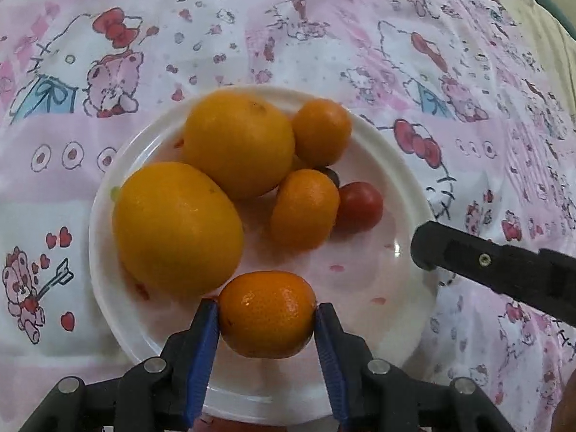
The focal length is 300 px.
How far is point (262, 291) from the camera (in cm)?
11.3
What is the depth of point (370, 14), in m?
0.257
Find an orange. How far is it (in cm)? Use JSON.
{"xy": [179, 237], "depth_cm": 11.2}
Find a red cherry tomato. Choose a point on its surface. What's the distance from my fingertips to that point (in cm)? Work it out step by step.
Where the fingertips would meet: pixel (265, 312), depth ~ 13.1 cm
Red cherry tomato: pixel (361, 205), depth ~ 16.6 cm
Forward = object depth - fingertip depth = 16.6 - 13.1 = 3.5 cm
Right of the fingertips ~ 5.6 cm
Down from the fingertips ~ -5.2 cm
Total distance = sqrt(forward**2 + right**2 + down**2) = sqrt(3.5**2 + 5.6**2 + (-5.2)**2) = 8.4 cm
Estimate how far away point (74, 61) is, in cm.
16.0
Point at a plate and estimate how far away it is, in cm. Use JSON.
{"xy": [383, 299], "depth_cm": 16.6}
